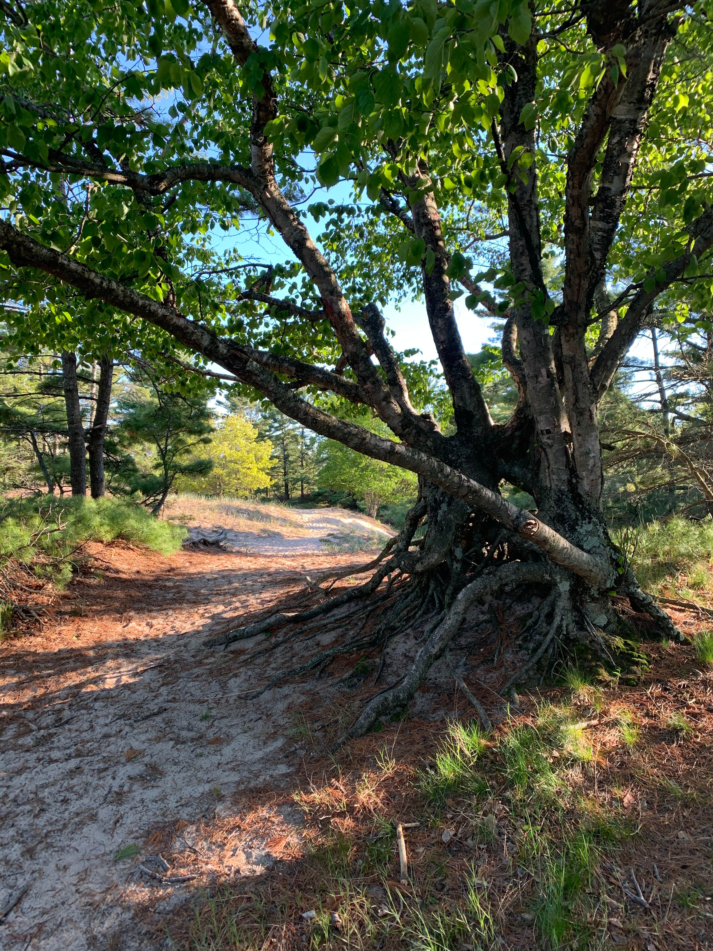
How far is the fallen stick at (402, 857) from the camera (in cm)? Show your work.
Edge pixels: (400, 822), (404, 884)
True size ≈ 28.3 cm
Size in the image = √((404 - 400)² + (884 - 822)²) = 62 px
Focal length ≈ 460 px
Depth = focal length × true size / size in the image = 460 × 28.3 / 62 = 210.0 cm
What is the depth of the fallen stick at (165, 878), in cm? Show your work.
Edge pixels: (137, 867), (196, 878)
True size ≈ 29.0 cm
Size in the image = √((196 - 137)² + (878 - 867)²) = 60 px
Depth = focal length × true size / size in the image = 460 × 29.0 / 60 = 222.3 cm
